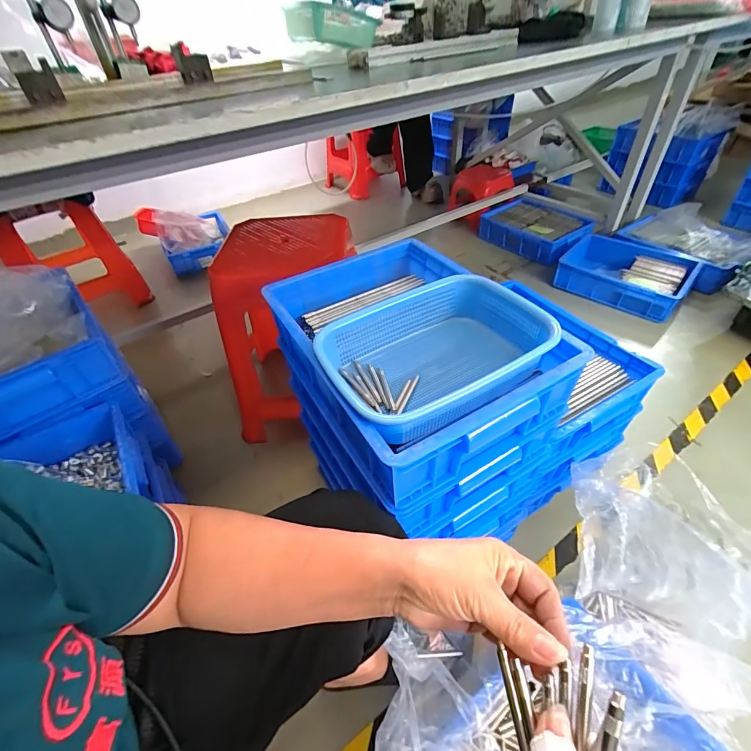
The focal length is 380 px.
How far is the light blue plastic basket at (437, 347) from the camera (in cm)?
51.8
